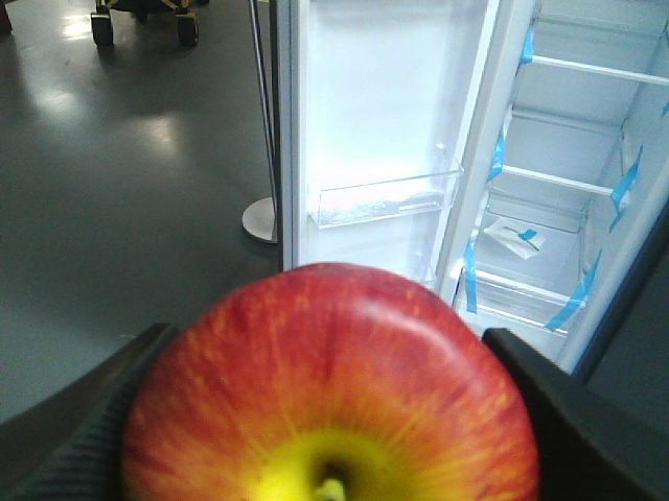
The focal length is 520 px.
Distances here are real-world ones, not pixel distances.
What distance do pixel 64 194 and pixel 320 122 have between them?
5.418ft

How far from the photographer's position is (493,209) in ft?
5.113

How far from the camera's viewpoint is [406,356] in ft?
0.272

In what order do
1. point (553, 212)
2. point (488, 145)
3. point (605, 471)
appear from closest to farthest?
point (605, 471) < point (488, 145) < point (553, 212)

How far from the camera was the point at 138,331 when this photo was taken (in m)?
1.503

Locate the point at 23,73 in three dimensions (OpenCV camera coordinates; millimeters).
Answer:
(-1791, -921, 3037)

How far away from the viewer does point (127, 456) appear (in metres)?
0.083

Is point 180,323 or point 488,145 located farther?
point 180,323

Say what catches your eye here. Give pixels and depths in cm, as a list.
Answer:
- apple (329, 387): 8.0 cm
- open fridge (555, 209): 153.0 cm

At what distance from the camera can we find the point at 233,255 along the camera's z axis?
1853 millimetres

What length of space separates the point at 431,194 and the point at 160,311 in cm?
103.6

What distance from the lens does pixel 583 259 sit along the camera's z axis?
132.3 centimetres

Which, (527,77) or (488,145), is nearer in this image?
(488,145)

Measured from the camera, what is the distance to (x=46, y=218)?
6.540 ft

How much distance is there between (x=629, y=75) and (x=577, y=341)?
2.025 feet

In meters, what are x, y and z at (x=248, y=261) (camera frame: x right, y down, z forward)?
(-0.295, 0.106, 1.830)

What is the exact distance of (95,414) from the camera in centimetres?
7.7

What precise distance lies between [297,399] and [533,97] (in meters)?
1.484
